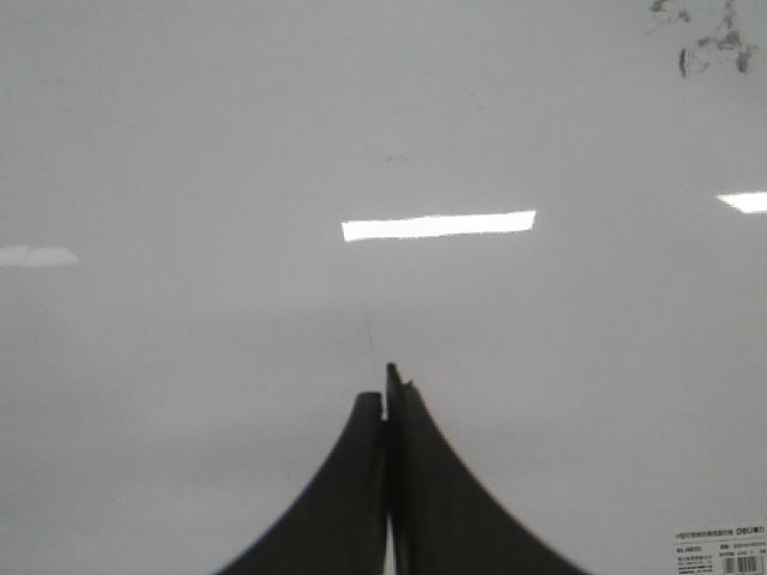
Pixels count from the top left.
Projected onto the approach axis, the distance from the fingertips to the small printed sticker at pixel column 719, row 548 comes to 116 mm.
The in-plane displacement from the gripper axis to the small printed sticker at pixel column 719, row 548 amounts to 154 mm to the right and 145 mm down.
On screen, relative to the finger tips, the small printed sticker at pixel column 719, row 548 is lower.
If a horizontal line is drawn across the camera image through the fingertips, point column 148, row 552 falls below it.
